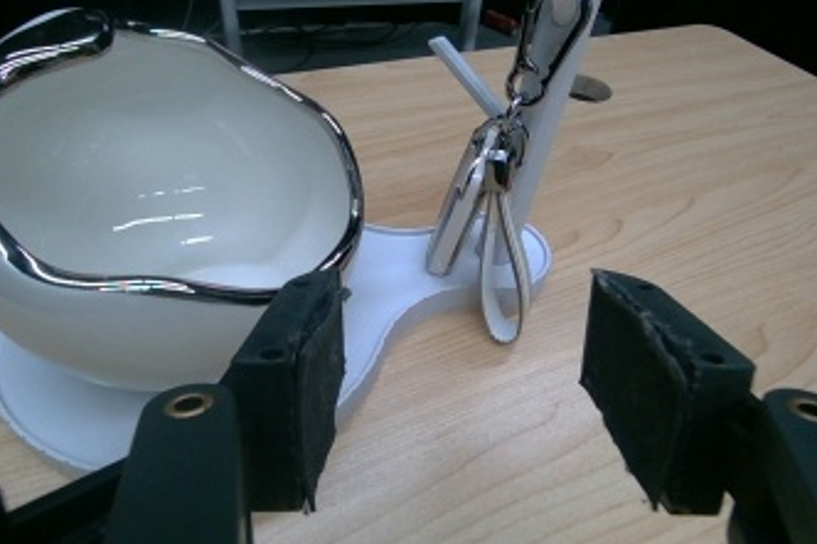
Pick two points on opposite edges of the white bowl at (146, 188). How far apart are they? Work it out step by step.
Real size ≈ 12.9 cm
Edges: (47, 358), (223, 53)
Size in the image = √((223 − 47)² + (358 − 53)²) = 352 px
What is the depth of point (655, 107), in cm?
44.0
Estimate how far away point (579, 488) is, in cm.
21.0
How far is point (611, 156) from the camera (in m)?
0.380
